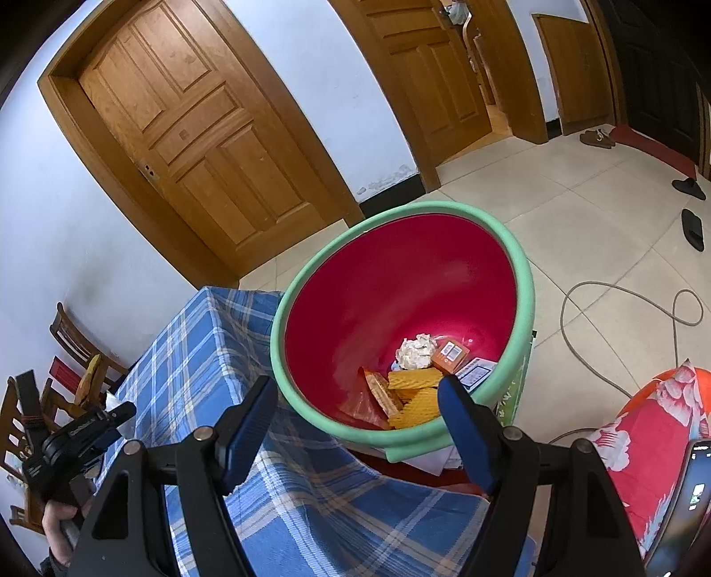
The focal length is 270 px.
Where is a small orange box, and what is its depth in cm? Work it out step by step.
Location: (450, 355)
Opposite edges: (439, 369), (459, 342)
Size in the image = sqrt((459 - 439)^2 + (369 - 342)^2) = 34 px
Physical size ≈ 4.8 cm
Depth = focal length * physical size / size in the image = 270 * 4.8 / 34 = 38.1 cm
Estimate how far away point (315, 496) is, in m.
0.178
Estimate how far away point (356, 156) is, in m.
1.102
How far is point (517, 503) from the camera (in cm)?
4.5
